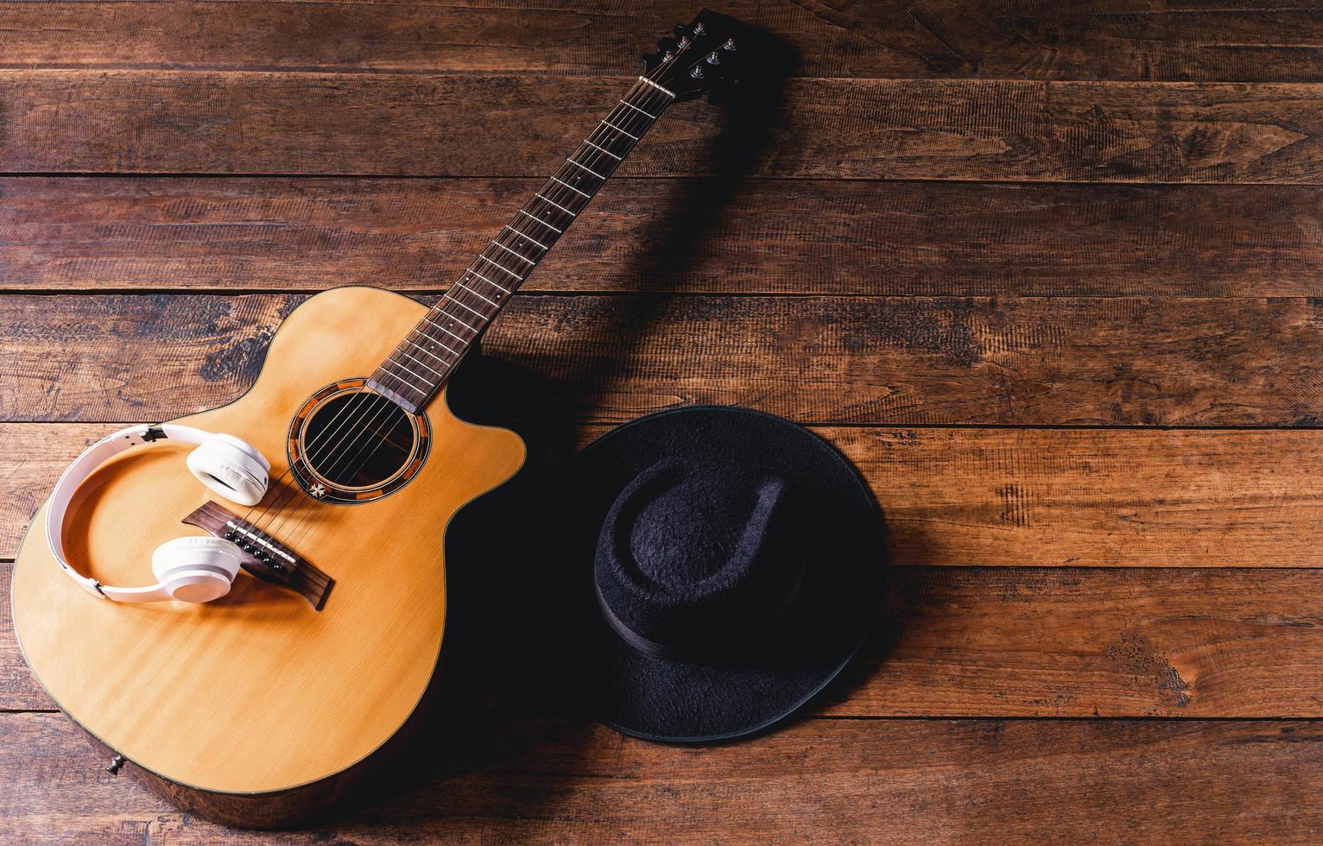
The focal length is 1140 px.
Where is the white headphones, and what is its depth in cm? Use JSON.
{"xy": [176, 555], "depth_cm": 105.0}
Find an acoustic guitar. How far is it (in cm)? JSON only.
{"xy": [296, 527], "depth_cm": 114.9}
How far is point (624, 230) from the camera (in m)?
1.491
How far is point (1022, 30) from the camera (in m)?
1.600
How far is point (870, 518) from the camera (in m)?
1.290
